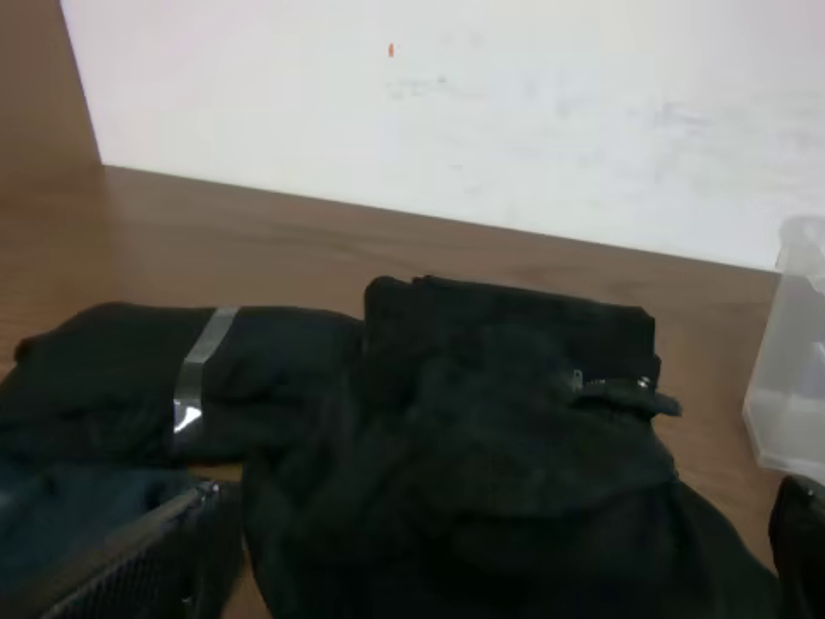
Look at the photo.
Query: Is the black cloth at (83,398) farther left than the robot hand? Return a boolean.
Result: true
Query: Does a forward translation of 11 cm leave the gripper's fingertips short of the point level with the black cloth at (83,398)? Return a boolean.
Result: true
